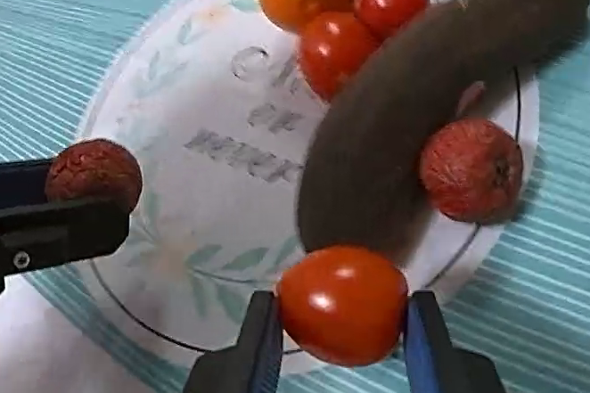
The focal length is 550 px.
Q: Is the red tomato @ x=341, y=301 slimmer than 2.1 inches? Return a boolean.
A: True
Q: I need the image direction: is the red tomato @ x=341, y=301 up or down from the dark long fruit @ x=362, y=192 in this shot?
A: Down.
